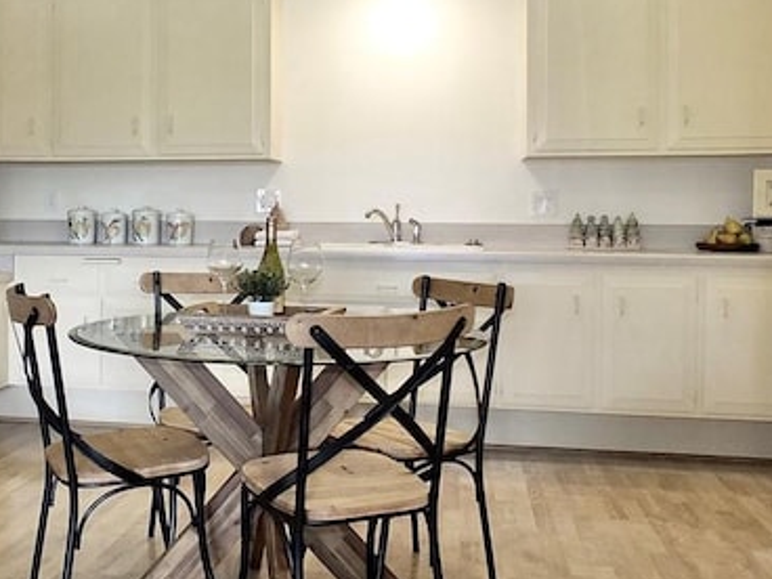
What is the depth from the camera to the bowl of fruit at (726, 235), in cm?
439.1
